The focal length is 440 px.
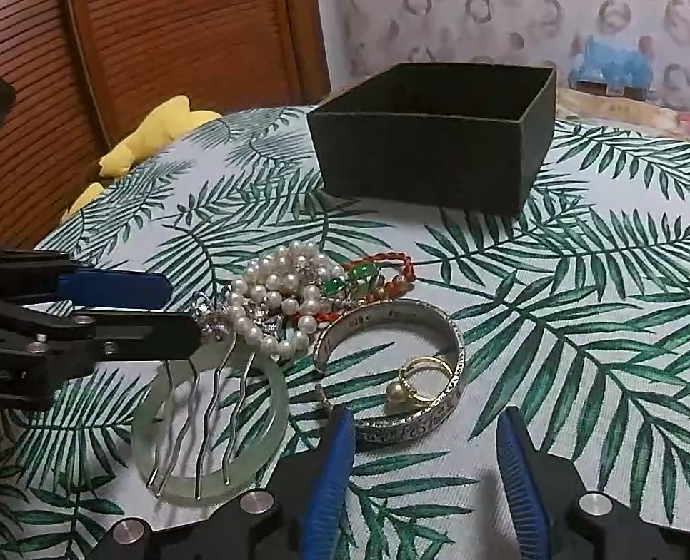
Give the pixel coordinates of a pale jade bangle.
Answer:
[209,436]

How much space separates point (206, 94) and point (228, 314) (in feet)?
3.718

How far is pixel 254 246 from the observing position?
0.259m

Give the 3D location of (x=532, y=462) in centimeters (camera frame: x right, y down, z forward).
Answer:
(4.2, 4.2, 8.7)

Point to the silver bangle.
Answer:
(389,361)

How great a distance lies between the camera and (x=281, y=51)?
131.4 centimetres

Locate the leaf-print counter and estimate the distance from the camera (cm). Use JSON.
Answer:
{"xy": [676, 330], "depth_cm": 14.4}

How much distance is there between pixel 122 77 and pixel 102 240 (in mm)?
790

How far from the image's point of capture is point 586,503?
2.66 inches

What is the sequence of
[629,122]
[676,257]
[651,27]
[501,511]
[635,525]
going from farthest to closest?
[651,27] > [629,122] > [676,257] > [501,511] > [635,525]

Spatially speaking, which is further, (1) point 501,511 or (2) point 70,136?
(2) point 70,136

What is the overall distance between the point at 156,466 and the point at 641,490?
17.7cm

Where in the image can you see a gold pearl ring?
[417, 384]

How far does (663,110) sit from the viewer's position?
3.405 ft

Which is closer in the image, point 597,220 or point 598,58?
point 597,220

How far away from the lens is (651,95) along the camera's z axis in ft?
4.978

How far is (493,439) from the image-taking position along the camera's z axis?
13.4cm

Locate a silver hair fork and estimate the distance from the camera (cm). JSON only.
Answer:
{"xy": [214, 399], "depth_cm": 17.5}

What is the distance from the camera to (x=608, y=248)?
0.192m

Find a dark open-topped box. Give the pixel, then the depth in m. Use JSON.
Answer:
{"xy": [435, 143], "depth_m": 0.221}

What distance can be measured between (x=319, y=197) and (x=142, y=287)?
0.130 meters

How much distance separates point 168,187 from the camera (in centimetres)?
37.7

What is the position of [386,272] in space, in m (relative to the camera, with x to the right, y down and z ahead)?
(0.020, -0.004, 0.213)
